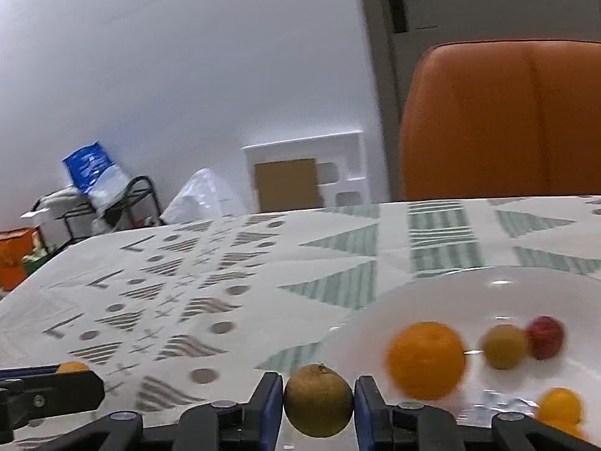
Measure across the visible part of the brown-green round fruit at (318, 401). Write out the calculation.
Real size ≈ 2.2 cm
Edges: (318, 364), (318, 438)
Size in the image = 438 - 364 = 74 px
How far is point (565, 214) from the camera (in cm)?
40.4
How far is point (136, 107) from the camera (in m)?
1.771
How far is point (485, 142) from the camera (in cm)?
64.1
